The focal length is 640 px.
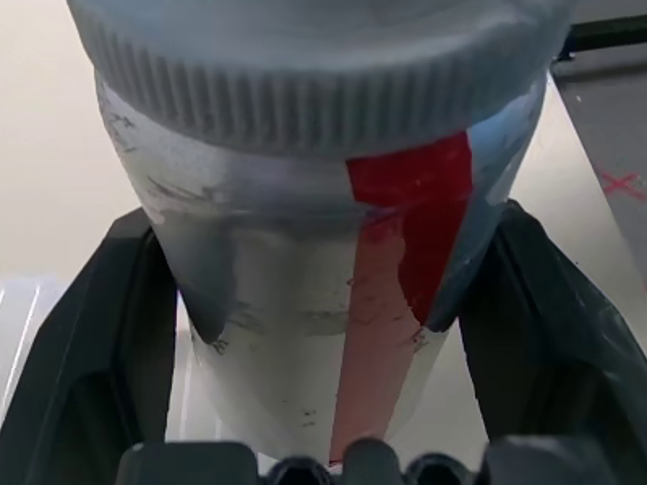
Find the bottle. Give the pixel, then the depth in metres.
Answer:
(313, 203), 0.065 metres

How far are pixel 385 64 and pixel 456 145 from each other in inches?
0.53

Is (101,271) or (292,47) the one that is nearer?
(292,47)

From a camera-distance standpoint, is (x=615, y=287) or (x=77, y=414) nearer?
(x=77, y=414)

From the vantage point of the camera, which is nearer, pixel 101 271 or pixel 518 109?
pixel 518 109

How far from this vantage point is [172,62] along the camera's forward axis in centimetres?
5.4

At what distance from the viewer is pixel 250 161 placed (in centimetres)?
6.1

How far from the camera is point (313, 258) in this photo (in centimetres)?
7.3

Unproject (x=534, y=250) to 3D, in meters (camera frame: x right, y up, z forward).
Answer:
(0.030, -0.001, 0.097)

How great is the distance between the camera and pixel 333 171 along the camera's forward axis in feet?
0.20

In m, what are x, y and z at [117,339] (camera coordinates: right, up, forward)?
(-0.027, -0.013, 0.084)

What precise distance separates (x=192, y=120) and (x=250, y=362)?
5.1 cm

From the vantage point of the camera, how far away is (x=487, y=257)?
0.326 feet

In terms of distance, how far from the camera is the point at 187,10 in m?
0.06

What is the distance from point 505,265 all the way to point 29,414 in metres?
0.07

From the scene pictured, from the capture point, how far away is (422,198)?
66 millimetres

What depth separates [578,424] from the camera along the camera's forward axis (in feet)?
0.27
